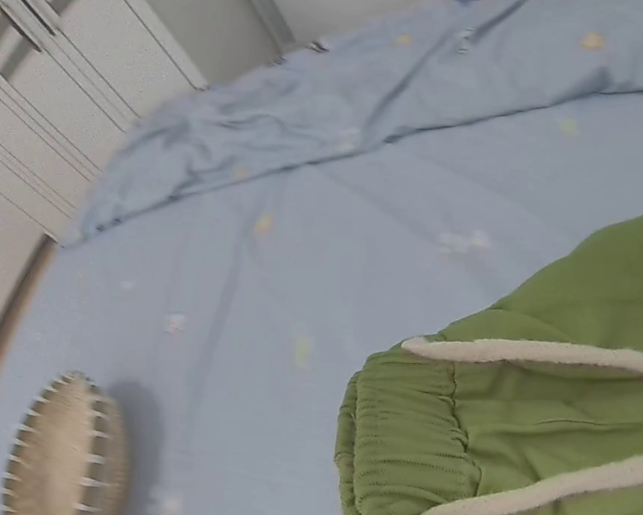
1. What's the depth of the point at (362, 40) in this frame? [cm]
around 70.8 centimeters
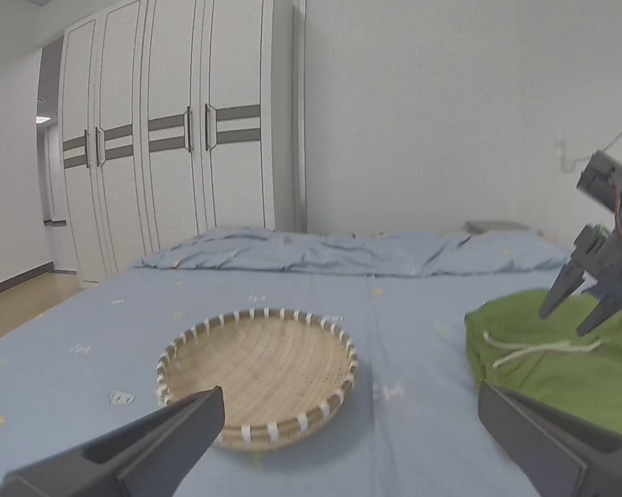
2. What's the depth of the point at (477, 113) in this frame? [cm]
around 161.1 centimeters
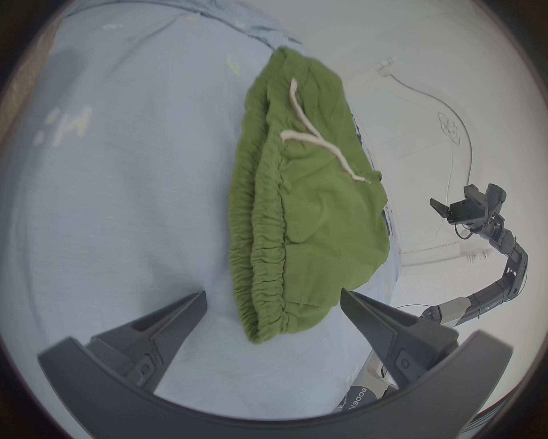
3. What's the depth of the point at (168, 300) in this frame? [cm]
around 6.7 centimeters
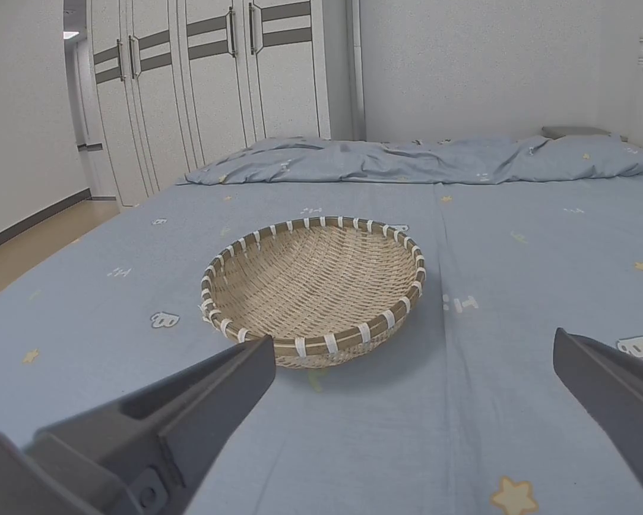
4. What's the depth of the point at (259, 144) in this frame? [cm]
around 131.2 centimeters
